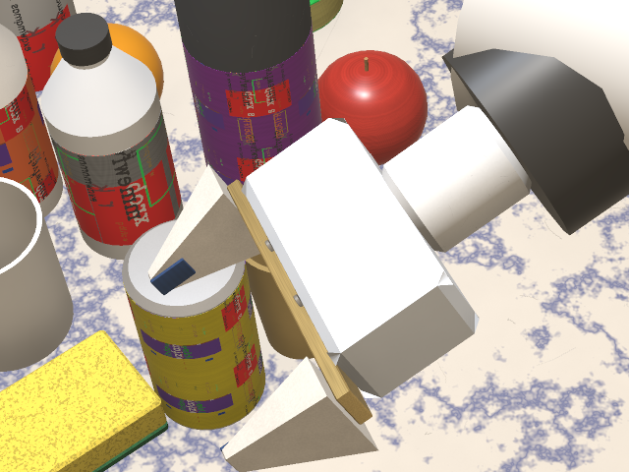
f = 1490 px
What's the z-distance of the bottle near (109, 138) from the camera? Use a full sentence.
The distance from the camera to the bottle near (109, 138) is 864 millimeters.
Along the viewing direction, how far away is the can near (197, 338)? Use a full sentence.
Along the camera's viewing axis, the can near (197, 338) is 793 millimeters out.
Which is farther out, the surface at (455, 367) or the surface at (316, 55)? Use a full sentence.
Depth comparison of the surface at (455, 367) and the surface at (316, 55): the farther is the surface at (316, 55).
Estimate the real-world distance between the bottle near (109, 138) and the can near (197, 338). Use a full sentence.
The Euclidean distance from the bottle near (109, 138) to the can near (197, 338) measures 143 millimeters.
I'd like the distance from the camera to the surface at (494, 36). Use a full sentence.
The distance from the camera to the surface at (494, 36) is 532 millimeters.
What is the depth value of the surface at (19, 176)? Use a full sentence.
The distance between the lens and the surface at (19, 176) is 940 millimeters.
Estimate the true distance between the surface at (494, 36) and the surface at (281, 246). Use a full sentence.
The surface at (494, 36) and the surface at (281, 246) are 114 millimeters apart.
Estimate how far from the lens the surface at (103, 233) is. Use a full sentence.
The z-distance from the camera to the surface at (103, 233) is 934 millimeters.
